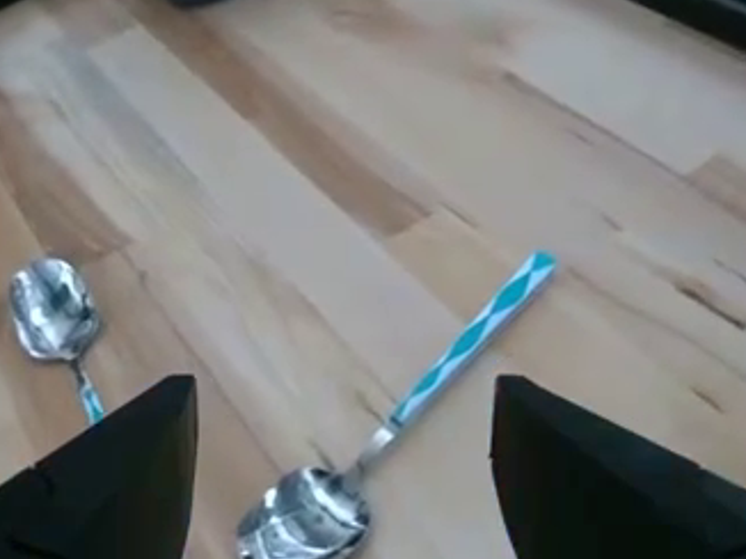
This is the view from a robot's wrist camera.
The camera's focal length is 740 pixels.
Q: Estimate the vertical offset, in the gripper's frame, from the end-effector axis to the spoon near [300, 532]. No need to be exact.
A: down 11cm
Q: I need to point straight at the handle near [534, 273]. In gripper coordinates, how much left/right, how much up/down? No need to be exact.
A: right 9cm / down 5cm
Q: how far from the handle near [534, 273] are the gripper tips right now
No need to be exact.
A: 22cm
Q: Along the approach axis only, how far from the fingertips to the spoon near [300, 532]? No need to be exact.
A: 10cm
